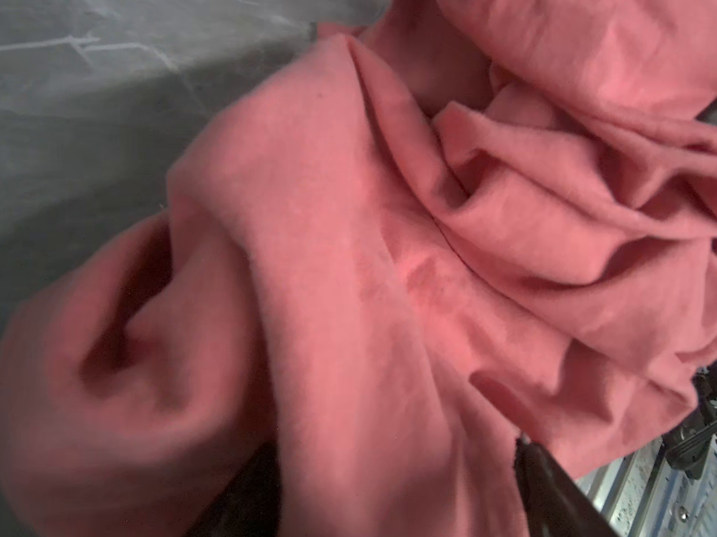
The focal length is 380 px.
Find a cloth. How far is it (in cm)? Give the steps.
Pixel: (443, 256)
Edges: (247, 96), (605, 461)
Span in pixels = √((605 − 247)² + (461 − 96)²) = 511 px
True span ≈ 15.0 cm
Depth = focal length × true span ÷ span in pixels = 380 × 15.0 ÷ 511 = 11.2 cm
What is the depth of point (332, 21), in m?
0.214
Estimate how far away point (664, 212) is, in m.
0.111
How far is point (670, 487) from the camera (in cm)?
28.9
